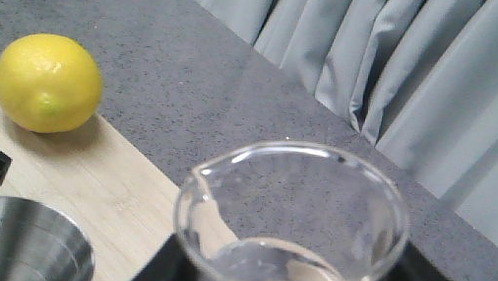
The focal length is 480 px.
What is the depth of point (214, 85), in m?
0.560
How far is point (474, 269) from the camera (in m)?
0.519
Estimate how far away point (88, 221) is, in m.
0.303
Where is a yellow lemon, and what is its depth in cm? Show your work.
Pixel: (48, 84)
Edges: (48, 34), (48, 132)
Apparent size = 132 - 34 = 98 px
Physical size ≈ 6.6 cm
Depth = focal length × physical size / apparent size = 480 × 6.6 / 98 = 32.3 cm
